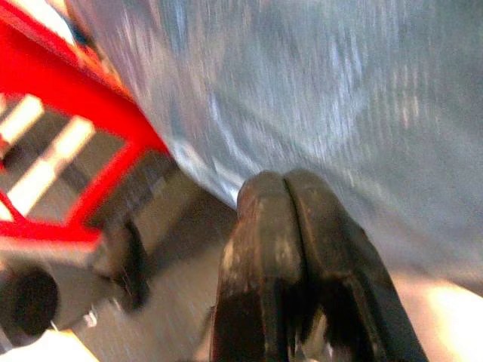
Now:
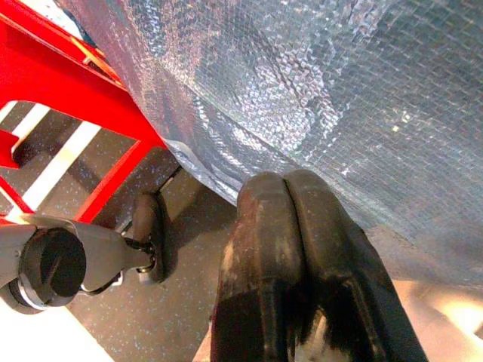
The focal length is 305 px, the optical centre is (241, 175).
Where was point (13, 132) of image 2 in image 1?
out of view
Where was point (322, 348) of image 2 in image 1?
on the gripper
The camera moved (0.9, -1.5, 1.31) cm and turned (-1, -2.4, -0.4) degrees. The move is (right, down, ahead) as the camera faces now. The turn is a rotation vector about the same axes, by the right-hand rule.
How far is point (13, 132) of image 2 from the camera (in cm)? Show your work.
Match in image 1: out of view, so can't triangulate
Depth by eye ≈ 80.8 cm
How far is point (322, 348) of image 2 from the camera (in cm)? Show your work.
Match in image 1: it moves with the camera, so can't triangulate
Depth by eye ≈ 5.9 cm
